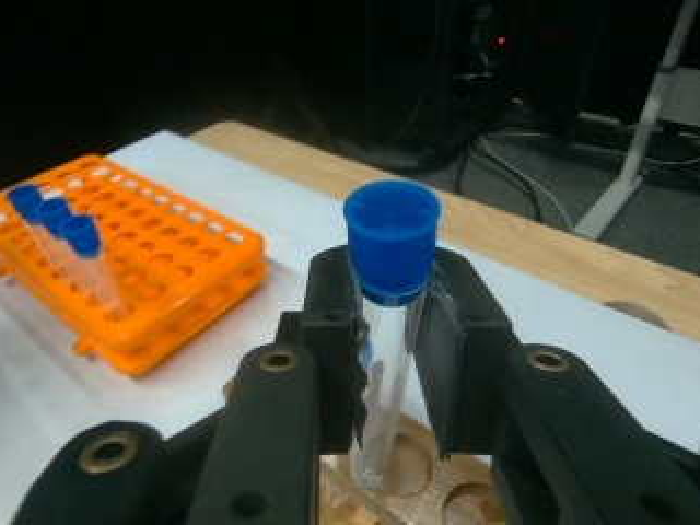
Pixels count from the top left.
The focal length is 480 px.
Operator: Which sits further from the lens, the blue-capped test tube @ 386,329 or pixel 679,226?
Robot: That would be pixel 679,226.
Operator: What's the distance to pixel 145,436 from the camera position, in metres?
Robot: I'd estimate 0.054 metres.
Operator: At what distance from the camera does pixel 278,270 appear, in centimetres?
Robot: About 37.8 centimetres.
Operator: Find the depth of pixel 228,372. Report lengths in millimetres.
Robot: About 304 millimetres.
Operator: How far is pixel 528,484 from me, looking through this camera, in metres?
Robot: About 0.069 metres from the camera.
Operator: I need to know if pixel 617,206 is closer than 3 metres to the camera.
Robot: yes
